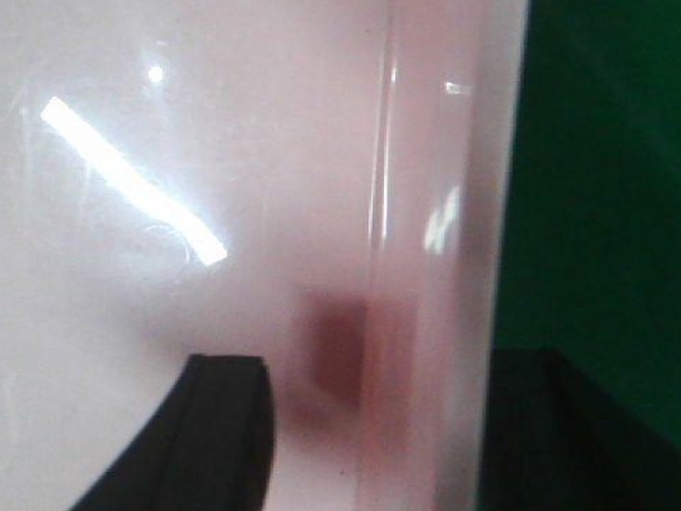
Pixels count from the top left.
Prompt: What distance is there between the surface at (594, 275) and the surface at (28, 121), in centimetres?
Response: That's roughly 14.2cm.

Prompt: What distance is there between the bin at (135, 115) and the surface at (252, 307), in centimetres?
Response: That's roughly 5.2cm.

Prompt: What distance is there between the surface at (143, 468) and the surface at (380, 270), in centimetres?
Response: That's roughly 9.0cm.

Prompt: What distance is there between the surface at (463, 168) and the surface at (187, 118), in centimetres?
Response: That's roughly 6.5cm.

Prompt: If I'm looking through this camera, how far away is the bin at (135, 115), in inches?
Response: 6.3in, roughly.

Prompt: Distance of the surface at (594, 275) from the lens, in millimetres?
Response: Its depth is about 178mm.

